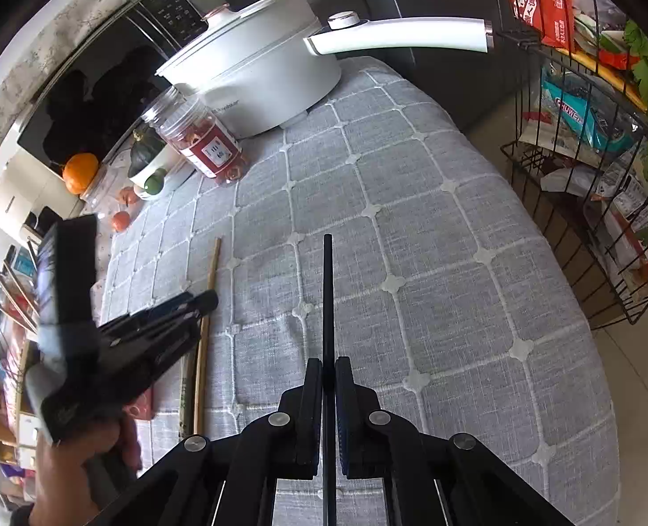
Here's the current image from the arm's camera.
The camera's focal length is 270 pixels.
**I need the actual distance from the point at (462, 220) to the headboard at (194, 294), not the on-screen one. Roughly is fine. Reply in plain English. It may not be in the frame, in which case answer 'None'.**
None

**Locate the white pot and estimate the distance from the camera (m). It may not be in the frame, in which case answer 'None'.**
(257, 73), 0.26 m

